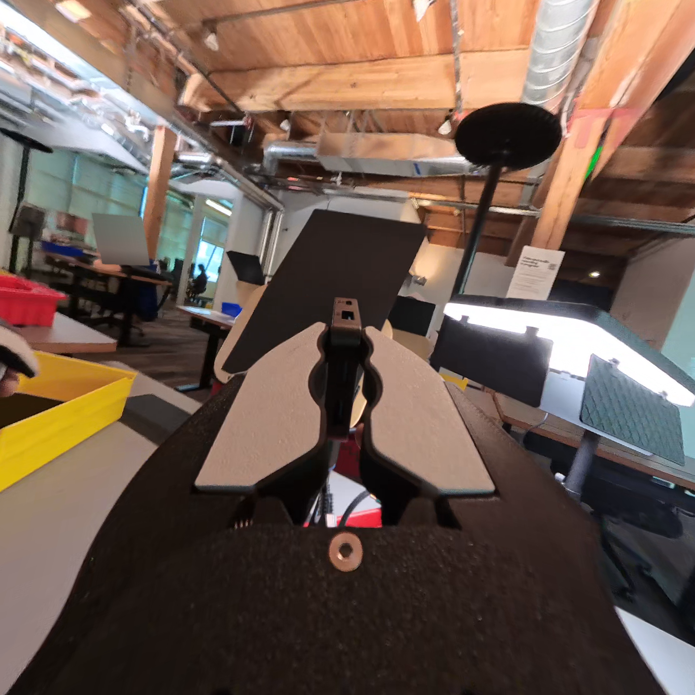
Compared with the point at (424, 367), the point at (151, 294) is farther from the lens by 11.3 feet.
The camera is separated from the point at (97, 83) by 10.0 feet.
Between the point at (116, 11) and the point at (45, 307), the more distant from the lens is the point at (116, 11).
